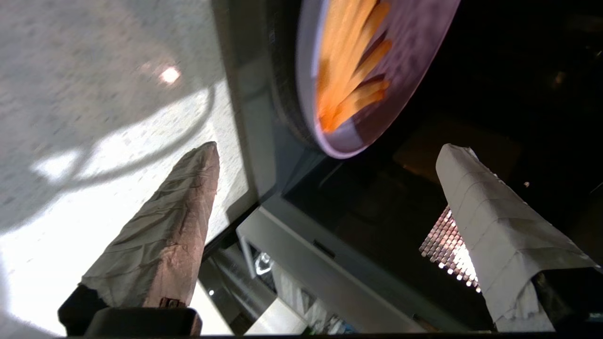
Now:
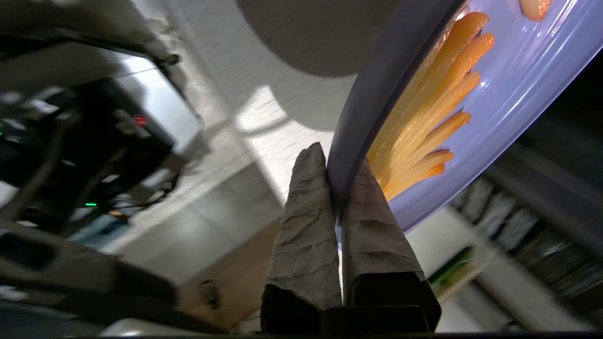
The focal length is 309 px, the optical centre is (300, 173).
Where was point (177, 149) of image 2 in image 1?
out of view
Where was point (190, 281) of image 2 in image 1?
out of view
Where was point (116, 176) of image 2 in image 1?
out of view
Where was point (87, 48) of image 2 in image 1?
out of view
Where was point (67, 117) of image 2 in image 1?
out of view
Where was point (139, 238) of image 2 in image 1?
out of view
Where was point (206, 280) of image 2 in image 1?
out of view
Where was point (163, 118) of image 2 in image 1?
out of view
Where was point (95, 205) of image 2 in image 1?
out of view
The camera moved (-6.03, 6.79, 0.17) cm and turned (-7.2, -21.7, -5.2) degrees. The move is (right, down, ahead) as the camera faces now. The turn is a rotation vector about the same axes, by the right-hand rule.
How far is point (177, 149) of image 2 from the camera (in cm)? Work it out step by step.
Match in image 1: out of view, so can't triangulate
Depth by eye ~ 91.2 cm
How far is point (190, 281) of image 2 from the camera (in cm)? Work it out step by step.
Match in image 1: out of view, so can't triangulate
Depth by eye ~ 174.2 cm
